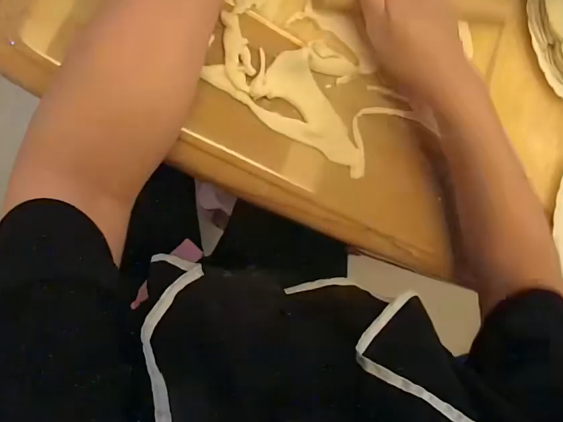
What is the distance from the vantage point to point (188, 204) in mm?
616

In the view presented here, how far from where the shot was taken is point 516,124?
1.343ft

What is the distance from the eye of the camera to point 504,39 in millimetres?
382

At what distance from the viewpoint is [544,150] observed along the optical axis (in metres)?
0.43

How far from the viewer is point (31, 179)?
0.20 meters

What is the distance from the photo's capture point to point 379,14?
0.27 metres

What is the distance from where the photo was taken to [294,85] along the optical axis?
29.0 cm

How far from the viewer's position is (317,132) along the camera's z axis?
309 millimetres

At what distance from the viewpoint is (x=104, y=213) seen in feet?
0.72
